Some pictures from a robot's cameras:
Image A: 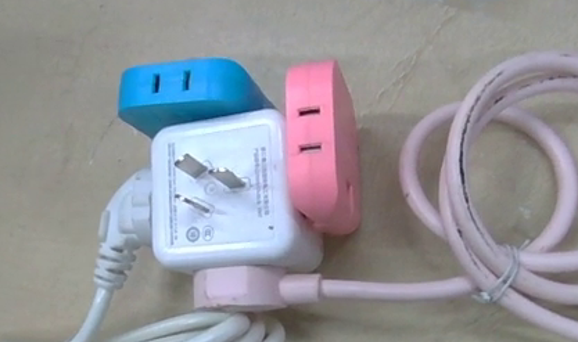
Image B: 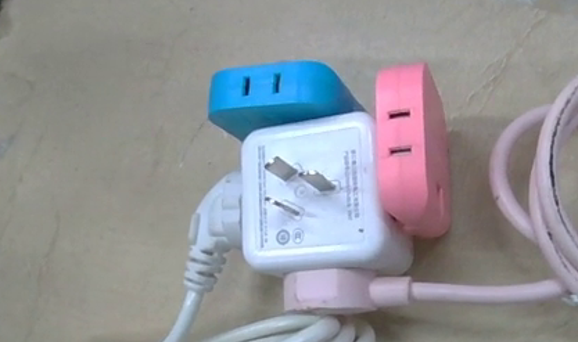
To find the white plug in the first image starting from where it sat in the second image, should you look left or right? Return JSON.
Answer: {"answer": "left"}
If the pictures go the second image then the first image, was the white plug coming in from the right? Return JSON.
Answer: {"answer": "yes"}
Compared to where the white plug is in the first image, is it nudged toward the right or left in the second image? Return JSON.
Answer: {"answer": "right"}
